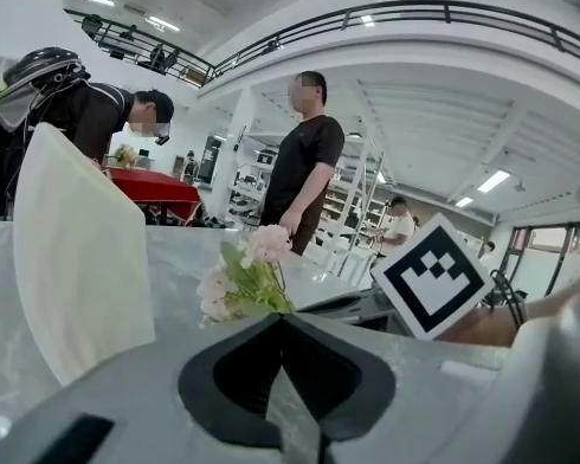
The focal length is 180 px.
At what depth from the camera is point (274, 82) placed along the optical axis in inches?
80.18

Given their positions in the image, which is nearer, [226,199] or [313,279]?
[313,279]

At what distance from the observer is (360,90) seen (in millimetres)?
1963

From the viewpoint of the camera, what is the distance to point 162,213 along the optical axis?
1.337 meters

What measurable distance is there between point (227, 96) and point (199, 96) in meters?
1.351

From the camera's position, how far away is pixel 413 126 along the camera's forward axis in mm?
2394

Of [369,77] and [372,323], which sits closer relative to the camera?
[372,323]

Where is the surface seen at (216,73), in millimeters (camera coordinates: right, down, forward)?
(-1927, -4210, 3535)

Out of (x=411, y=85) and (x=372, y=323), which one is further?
(x=411, y=85)

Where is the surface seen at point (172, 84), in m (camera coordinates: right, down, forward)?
(-2.727, -3.455, 2.918)

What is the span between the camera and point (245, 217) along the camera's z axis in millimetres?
2345

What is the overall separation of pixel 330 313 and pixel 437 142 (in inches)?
154.08

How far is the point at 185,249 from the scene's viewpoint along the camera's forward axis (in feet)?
1.299

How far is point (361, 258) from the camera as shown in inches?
82.94

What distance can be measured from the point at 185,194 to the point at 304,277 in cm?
124.0

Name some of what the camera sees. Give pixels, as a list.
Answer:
- vase [79, 264]

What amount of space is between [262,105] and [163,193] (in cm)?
340.8

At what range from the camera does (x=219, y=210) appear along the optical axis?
2.686 meters
